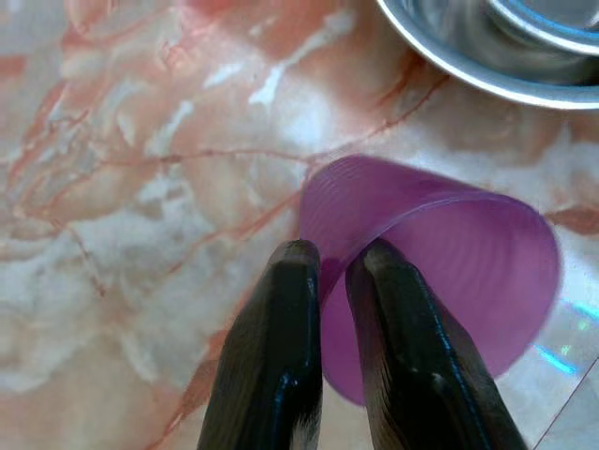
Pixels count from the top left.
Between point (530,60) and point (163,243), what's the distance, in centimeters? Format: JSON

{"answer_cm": 21.3}

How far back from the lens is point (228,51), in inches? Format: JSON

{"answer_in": 8.5}

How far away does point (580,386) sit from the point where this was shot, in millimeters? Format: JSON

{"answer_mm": 174}

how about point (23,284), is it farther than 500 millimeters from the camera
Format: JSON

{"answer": false}

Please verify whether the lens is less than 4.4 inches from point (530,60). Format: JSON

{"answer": false}

